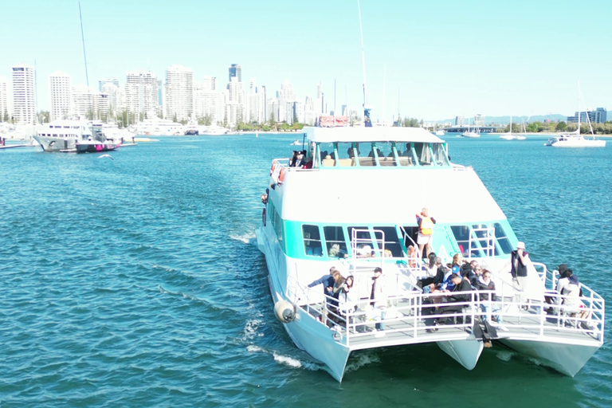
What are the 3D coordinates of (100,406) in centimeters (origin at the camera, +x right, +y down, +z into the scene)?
(-479, 472, 1309)

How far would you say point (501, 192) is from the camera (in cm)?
4834

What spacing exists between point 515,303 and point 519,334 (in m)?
0.71

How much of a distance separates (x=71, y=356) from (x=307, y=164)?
30.4 ft

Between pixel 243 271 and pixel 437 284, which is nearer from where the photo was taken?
pixel 437 284

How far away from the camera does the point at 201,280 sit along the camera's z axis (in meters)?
22.6

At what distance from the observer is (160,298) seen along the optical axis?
67.5 ft

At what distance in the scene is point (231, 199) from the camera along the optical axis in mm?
43594

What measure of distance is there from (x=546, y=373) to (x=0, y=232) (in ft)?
95.8

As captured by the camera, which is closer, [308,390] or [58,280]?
[308,390]

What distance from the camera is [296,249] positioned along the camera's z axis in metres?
15.6

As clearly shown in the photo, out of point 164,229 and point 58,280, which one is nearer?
point 58,280

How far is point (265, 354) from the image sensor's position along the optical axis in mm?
15461

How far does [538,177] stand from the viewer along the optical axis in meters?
61.4

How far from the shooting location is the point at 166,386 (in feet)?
46.0

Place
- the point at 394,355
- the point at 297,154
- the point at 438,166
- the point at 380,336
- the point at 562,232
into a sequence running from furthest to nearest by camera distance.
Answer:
the point at 562,232 > the point at 297,154 > the point at 438,166 > the point at 394,355 > the point at 380,336

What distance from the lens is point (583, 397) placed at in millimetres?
13172

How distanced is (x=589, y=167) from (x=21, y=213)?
69.3 meters

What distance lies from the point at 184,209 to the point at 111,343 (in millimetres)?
23601

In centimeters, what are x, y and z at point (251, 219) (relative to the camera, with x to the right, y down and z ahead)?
(-351, 100, 3606)

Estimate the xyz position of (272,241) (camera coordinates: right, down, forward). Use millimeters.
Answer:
(-1266, 1415, 20969)

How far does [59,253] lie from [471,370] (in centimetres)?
2060

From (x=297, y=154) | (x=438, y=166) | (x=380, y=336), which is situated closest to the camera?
(x=380, y=336)
